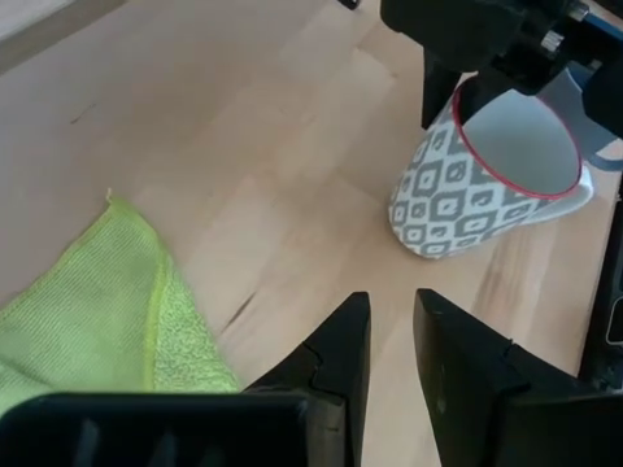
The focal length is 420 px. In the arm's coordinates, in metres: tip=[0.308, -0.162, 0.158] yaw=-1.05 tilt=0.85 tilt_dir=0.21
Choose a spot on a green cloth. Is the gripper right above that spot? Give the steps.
Green cloth: pixel (101, 331)
Spot straight below the gripper: (271, 383)
Offset right in the image ~ -0.096 m
Offset up in the image ~ 0.023 m
Image right, in the arm's axes = (cos(yaw), sin(yaw)) = (cos(-1.05), sin(-1.05)) = (0.498, -0.867)
Image up, in the arm's axes = (-sin(yaw), cos(yaw)) = (0.867, 0.498)
Move = offset right * image right + offset up * image up = -0.096 * (0.498, -0.867) + 0.023 * (0.867, 0.498) = (-0.028, 0.095) m
Target = tip + move = (0.308, -0.162) + (-0.028, 0.095) = (0.280, -0.067) m
Distance to move = sqrt((-0.028)**2 + 0.095**2) = 0.099 m
Lined up (within 0.02 m)? 0.099 >= 0.02, so no
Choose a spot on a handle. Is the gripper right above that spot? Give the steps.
Handle: pixel (566, 205)
Spot straight below the gripper: (271, 383)
Offset right in the image ~ 0.136 m
Offset up in the image ~ 0.086 m
Image right, in the arm's axes = (cos(yaw), sin(yaw)) = (cos(-1.05), sin(-1.05)) = (0.498, -0.867)
Image up, in the arm's axes = (-sin(yaw), cos(yaw)) = (0.867, 0.498)
Move = offset right * image right + offset up * image up = 0.136 * (0.498, -0.867) + 0.086 * (0.867, 0.498) = (0.142, -0.075) m
Target = tip + move = (0.308, -0.162) + (0.142, -0.075) = (0.450, -0.237) m
Distance to move = sqrt(0.142**2 + (-0.075)**2) = 0.161 m
Lined up (within 0.02 m)? 0.161 >= 0.02, so no
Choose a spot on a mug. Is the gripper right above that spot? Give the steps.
Mug: pixel (497, 177)
Spot straight below the gripper: (271, 383)
Offset right in the image ~ 0.088 m
Offset up in the image ~ 0.091 m
Image right, in the arm's axes = (cos(yaw), sin(yaw)) = (cos(-1.05), sin(-1.05)) = (0.498, -0.867)
Image up, in the arm's axes = (-sin(yaw), cos(yaw)) = (0.867, 0.498)
Move = offset right * image right + offset up * image up = 0.088 * (0.498, -0.867) + 0.091 * (0.867, 0.498) = (0.123, -0.031) m
Target = tip + move = (0.308, -0.162) + (0.123, -0.031) = (0.431, -0.193) m
Distance to move = sqrt(0.123**2 + (-0.031)**2) = 0.127 m
Lined up (within 0.02 m)? 0.127 >= 0.02, so no
